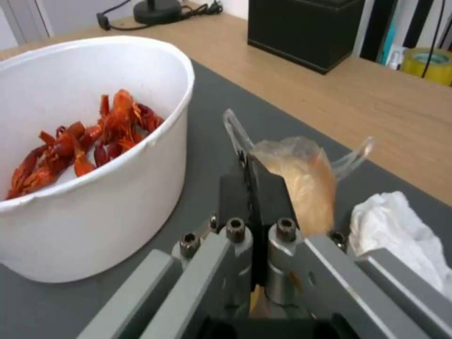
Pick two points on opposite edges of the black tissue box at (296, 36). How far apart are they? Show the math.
Actual size ≈ 22.5 cm
Edges: (247, 36), (355, 36)
Size in pixels = 355 − 247 = 108 px
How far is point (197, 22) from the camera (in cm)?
67.3
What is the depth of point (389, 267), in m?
0.070
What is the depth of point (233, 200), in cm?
11.2
